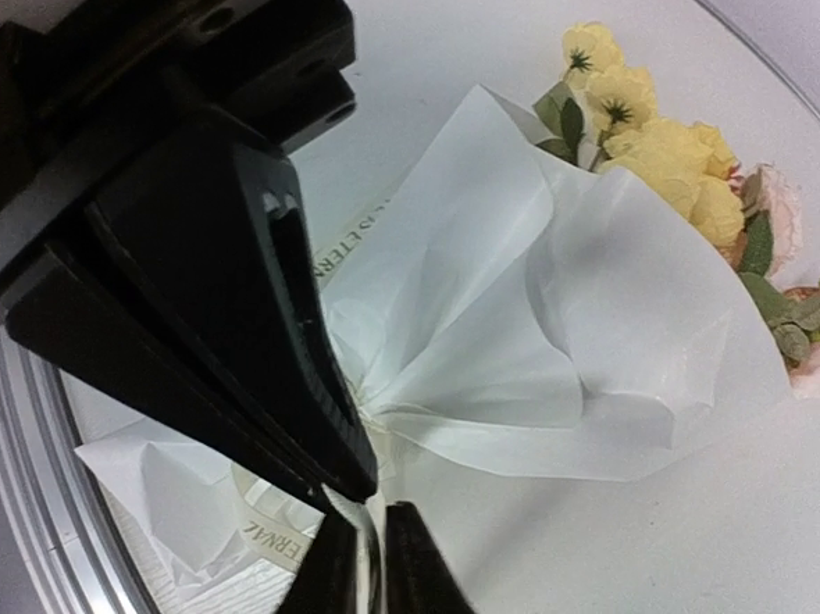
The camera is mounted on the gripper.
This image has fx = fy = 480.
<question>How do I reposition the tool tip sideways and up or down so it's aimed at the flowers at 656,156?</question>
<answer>Move the gripper 149 mm right and 51 mm up.</answer>
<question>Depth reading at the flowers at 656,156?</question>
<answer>Its depth is about 215 mm.</answer>
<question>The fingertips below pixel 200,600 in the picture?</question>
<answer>No.</answer>
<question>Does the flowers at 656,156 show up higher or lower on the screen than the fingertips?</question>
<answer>In the image, the flowers at 656,156 appears higher than the fingertips.</answer>
